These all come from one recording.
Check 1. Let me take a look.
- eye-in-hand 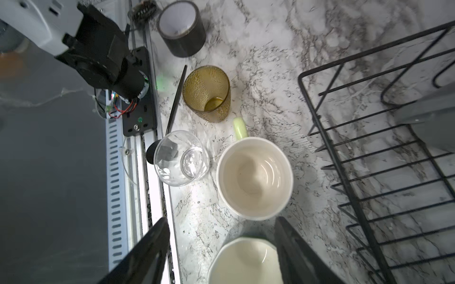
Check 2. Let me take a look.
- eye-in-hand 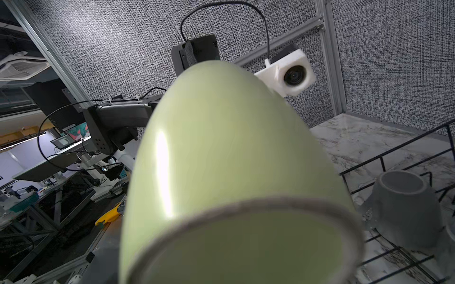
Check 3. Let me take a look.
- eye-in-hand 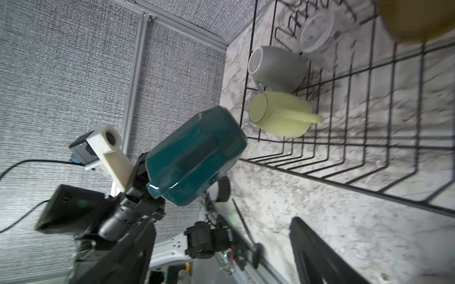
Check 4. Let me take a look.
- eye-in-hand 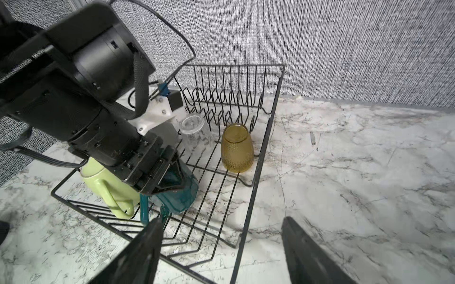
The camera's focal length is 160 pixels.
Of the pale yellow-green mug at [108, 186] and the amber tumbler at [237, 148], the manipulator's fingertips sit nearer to the amber tumbler.
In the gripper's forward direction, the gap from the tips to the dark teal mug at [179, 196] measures thirteen centimetres.
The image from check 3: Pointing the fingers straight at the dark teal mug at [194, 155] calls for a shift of three centimetres to the left and zero centimetres up.
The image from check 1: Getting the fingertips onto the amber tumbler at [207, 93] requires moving three centimetres to the left, two centimetres up and twenty-four centimetres forward.
